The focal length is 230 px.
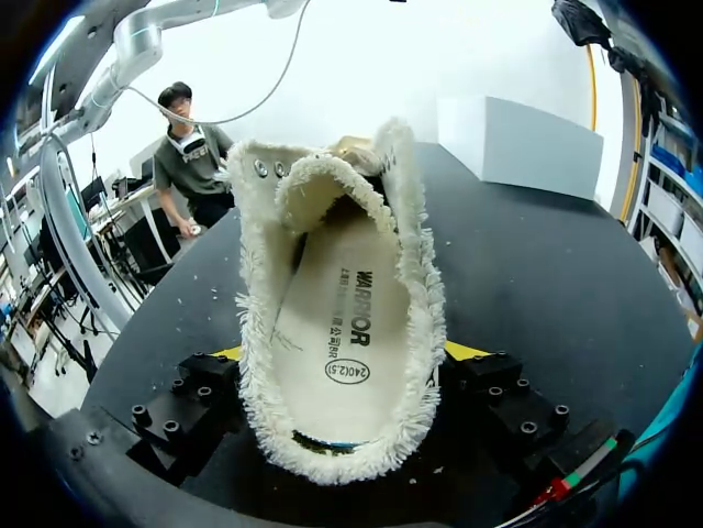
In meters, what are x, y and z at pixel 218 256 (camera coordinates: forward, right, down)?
(0.207, -0.136, -0.005)

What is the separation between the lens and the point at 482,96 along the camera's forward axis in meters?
0.241

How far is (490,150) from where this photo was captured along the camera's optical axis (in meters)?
0.282

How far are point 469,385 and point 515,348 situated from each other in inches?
2.53

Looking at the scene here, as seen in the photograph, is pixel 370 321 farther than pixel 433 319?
Yes

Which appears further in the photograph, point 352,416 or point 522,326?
point 522,326

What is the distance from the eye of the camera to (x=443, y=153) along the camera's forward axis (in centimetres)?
48.1

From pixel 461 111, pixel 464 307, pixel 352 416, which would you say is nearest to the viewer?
pixel 352 416

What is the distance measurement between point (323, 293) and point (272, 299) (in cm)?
2.8

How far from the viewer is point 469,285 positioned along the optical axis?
14.7cm

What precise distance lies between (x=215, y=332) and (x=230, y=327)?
0.012 metres

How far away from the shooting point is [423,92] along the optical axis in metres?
0.774

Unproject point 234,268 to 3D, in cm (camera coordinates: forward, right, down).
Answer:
(18.7, -10.4, 0.6)

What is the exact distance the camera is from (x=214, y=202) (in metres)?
1.128

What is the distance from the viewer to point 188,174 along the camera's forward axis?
3.160 ft

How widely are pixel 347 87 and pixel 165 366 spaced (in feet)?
4.099

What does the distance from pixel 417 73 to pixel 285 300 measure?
3.517 ft

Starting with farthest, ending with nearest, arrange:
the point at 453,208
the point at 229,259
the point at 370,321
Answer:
the point at 453,208
the point at 229,259
the point at 370,321

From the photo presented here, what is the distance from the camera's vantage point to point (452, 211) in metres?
0.236

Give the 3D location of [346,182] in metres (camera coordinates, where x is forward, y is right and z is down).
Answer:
(0.101, -0.003, -0.036)

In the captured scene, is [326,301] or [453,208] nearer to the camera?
[326,301]

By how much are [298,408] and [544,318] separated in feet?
0.503

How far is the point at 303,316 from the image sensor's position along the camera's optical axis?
102 millimetres
